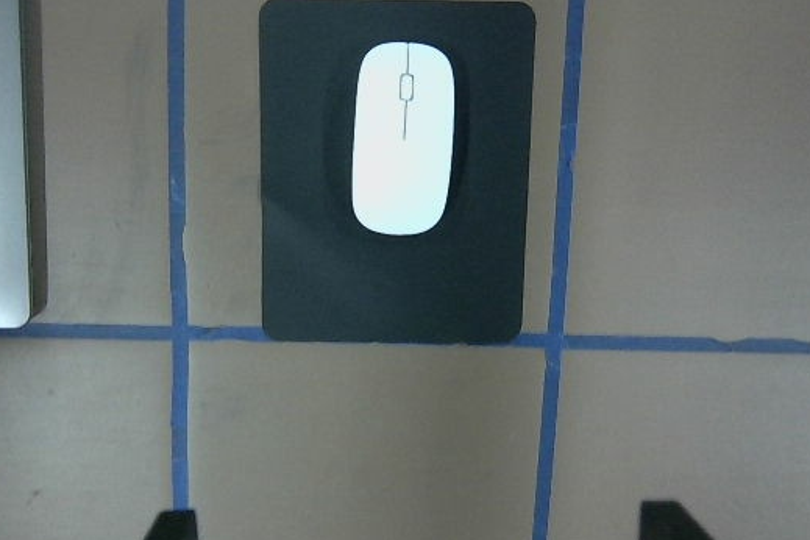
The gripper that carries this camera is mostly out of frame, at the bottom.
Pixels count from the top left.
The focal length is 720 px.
- how far is the hand from the white mouse at the finger tips
(A) 58 centimeters
(B) 30 centimeters
- (B)
